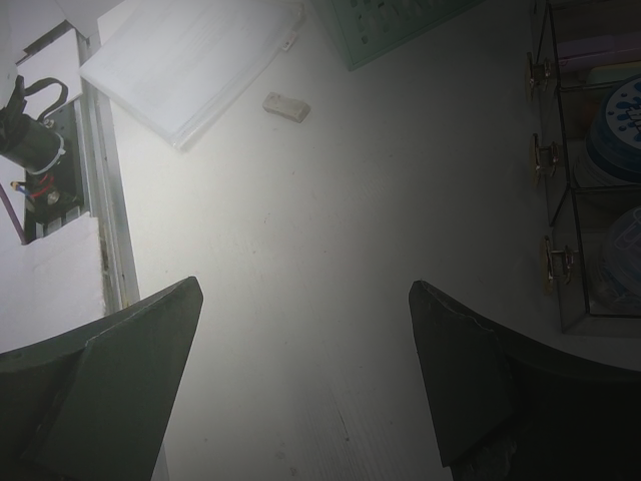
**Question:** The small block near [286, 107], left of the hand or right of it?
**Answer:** left

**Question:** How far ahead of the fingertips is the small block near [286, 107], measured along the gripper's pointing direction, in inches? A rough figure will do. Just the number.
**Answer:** 12

